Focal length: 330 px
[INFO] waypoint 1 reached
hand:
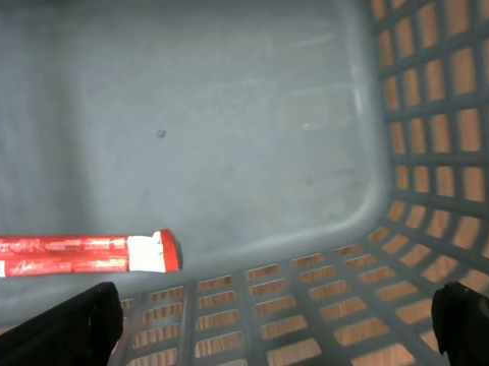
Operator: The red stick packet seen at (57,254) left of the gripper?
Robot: Yep
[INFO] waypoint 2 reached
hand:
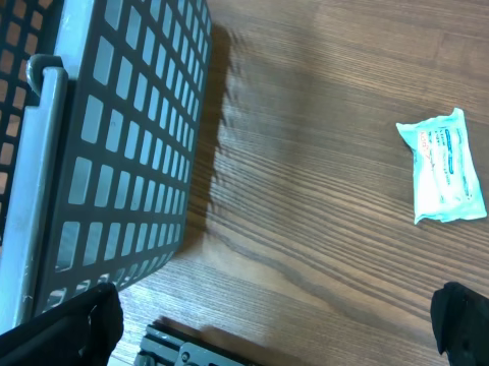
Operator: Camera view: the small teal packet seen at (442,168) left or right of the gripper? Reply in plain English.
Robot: I'm going with right.
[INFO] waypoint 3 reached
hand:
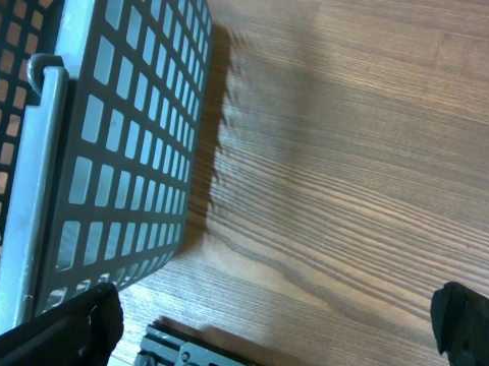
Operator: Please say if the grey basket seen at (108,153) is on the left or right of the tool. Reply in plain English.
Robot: My answer: left.
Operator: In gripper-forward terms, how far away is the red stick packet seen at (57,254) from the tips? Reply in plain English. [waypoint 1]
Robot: 118 mm in the pointing direction.
